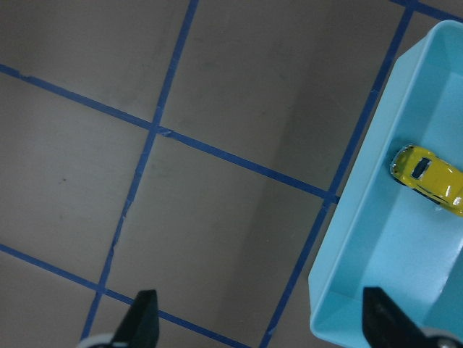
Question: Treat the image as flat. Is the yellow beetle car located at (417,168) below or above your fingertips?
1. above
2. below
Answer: 1

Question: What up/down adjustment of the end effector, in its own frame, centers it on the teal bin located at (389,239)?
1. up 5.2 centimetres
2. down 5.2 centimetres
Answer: 2

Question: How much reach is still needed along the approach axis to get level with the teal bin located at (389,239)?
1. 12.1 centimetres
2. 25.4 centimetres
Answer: 2

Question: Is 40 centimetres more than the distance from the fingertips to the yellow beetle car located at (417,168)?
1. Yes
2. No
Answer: 1

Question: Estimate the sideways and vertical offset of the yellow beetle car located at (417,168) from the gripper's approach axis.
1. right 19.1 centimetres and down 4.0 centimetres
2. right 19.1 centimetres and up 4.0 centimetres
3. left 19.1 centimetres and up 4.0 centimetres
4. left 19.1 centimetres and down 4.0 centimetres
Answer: 2

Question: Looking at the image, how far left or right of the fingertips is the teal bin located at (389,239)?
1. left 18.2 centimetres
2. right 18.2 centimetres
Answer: 2

